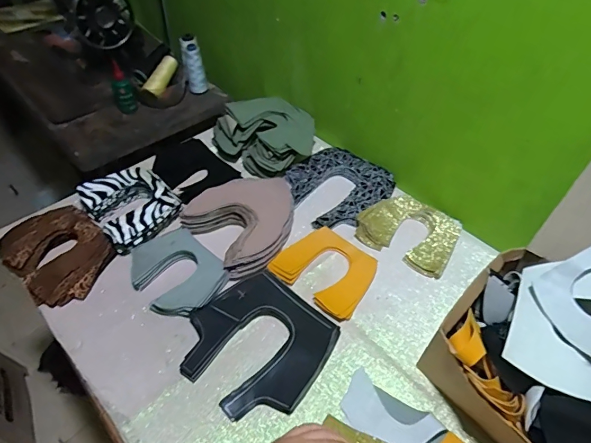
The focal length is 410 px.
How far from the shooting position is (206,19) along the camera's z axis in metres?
1.021

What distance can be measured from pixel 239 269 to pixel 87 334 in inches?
9.19

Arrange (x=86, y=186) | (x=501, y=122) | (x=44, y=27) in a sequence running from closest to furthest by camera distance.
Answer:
(x=501, y=122)
(x=86, y=186)
(x=44, y=27)

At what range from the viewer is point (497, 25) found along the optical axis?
525mm

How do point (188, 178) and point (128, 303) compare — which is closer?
point (128, 303)

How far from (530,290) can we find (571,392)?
12.7 centimetres

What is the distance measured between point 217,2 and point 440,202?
684mm

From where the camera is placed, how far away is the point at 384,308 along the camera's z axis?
0.617 meters

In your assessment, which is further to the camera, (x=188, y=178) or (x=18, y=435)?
(x=18, y=435)

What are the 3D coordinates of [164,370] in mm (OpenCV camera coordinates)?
(-175, 200, 554)

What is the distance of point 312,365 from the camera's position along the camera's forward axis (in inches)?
21.17

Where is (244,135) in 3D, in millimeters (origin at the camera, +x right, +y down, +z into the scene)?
(-100, -169, 814)

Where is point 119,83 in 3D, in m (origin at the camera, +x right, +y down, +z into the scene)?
(-0.377, -0.297, 0.887)

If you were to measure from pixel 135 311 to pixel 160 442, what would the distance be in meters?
0.195

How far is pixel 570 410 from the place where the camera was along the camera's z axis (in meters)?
0.400

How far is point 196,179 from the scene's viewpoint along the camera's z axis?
80.5 cm

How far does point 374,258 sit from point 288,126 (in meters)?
0.320

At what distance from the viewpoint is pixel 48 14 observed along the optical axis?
118.6 cm

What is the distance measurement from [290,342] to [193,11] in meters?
0.857

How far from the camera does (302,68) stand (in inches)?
32.59

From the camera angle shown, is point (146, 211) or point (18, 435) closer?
point (146, 211)

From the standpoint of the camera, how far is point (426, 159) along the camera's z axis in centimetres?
71.0

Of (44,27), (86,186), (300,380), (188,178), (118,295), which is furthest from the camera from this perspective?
(44,27)
